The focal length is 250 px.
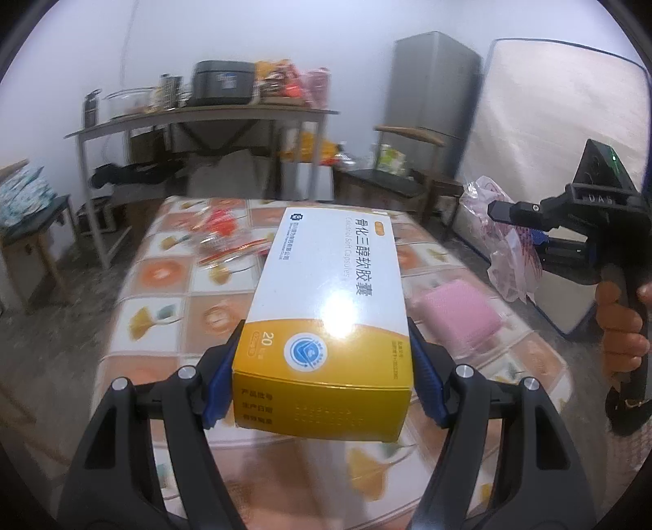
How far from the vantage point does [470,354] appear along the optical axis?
0.27 m

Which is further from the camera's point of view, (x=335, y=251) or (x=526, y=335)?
(x=526, y=335)

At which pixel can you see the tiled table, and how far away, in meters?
[162,277], 0.306 meters

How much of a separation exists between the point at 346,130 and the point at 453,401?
2.42 m

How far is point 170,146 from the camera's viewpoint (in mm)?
1610

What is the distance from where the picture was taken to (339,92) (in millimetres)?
1895

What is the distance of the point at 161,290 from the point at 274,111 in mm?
796

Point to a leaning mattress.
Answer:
(562, 135)

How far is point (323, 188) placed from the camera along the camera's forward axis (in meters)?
1.83

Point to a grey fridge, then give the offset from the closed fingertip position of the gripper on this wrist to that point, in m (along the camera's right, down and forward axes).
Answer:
(431,89), offset (0.809, -1.351, 1.341)

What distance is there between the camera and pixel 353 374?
8.3 centimetres

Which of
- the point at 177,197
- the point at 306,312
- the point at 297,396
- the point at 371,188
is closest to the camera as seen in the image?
the point at 297,396

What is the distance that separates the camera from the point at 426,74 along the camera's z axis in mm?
1435

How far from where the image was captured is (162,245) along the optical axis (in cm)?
37.5

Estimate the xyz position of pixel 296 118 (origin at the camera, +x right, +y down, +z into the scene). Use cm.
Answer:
(-11.5, -55.2, 85.4)

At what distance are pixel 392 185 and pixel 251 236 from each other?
963mm

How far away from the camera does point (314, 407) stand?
7.9 centimetres

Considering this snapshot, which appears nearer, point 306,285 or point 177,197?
point 306,285

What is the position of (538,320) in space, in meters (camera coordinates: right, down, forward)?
(1.231, 0.349, 1.033)

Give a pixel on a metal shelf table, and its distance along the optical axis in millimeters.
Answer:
(196,118), 735 millimeters

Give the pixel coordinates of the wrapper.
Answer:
(505, 252)

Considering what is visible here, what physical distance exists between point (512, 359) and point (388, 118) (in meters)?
2.31
